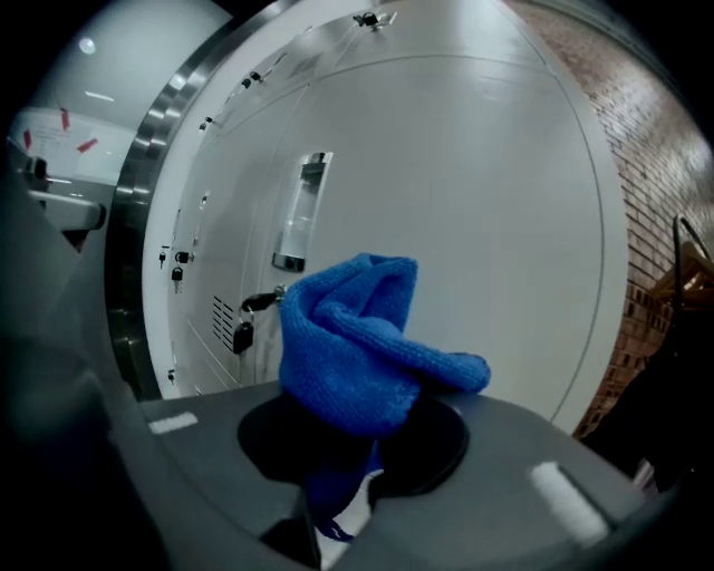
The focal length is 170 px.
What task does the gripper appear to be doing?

Probably wiping a locker door with a cloth

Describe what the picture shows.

A gripper holds a blue cloth in front of white lockers with keys hanging from their locks, beside a brick wall.

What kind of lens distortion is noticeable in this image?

Fisheye distortion with dark corners

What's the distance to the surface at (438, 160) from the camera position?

0.087 m

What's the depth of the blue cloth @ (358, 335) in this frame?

0.066 m

